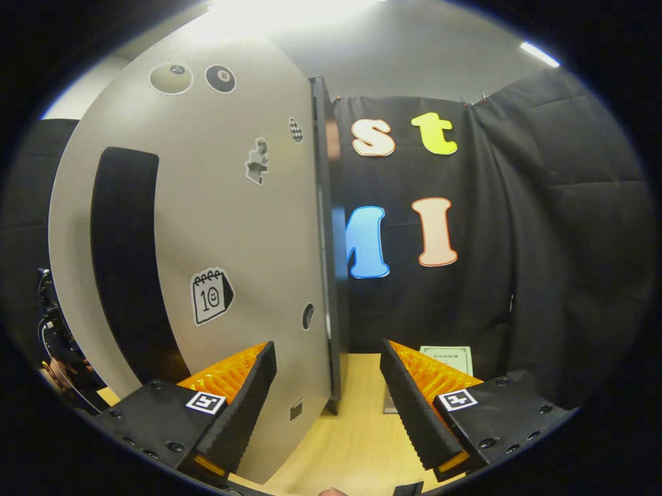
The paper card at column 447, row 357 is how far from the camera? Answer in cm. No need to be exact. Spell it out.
fifty centimetres
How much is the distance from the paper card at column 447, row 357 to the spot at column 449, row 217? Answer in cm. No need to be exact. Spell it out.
fifty-eight centimetres
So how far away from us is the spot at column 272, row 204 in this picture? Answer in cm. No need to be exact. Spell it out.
twenty-three centimetres
